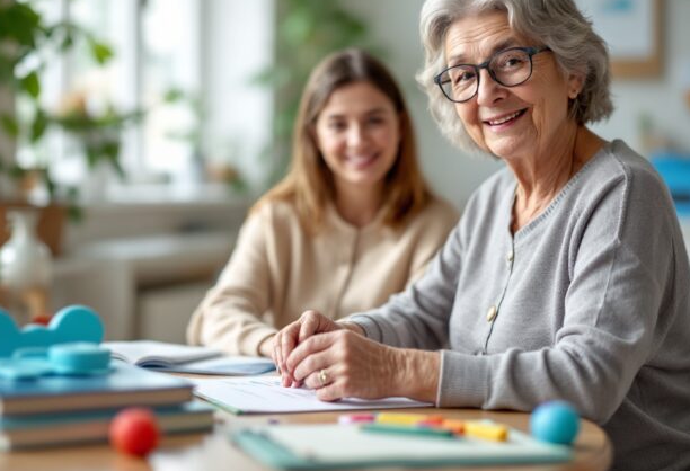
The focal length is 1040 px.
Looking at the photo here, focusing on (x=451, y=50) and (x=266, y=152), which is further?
(x=266, y=152)

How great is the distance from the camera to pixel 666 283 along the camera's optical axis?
154 cm

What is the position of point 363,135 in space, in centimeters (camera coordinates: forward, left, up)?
(257, -5, 25)

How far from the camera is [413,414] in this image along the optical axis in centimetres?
136

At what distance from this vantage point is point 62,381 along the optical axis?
1.17 m

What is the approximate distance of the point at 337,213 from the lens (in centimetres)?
263

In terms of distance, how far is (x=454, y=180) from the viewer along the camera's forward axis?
5522 millimetres

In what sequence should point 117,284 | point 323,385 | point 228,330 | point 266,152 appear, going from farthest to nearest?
point 266,152 > point 117,284 > point 228,330 > point 323,385

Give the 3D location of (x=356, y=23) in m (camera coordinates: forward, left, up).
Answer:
(5.23, -0.06, 1.08)

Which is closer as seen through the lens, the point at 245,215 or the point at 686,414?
the point at 686,414

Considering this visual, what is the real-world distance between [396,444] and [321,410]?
26 centimetres

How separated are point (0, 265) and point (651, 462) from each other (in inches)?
81.3

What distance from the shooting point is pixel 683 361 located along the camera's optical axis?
1.58 m

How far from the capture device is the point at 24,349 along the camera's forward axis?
1.26 meters

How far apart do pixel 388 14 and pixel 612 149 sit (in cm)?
409

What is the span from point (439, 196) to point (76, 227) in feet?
6.49

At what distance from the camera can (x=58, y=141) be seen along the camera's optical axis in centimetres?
439

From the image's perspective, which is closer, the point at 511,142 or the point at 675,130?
the point at 511,142

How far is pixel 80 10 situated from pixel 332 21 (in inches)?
51.4

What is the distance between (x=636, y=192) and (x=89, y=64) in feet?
11.3

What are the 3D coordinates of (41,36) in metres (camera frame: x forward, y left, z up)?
(3.21, 0.95, 0.62)

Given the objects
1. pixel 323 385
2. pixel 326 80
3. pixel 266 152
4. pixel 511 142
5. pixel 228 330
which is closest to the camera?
pixel 323 385

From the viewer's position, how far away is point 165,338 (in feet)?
13.7
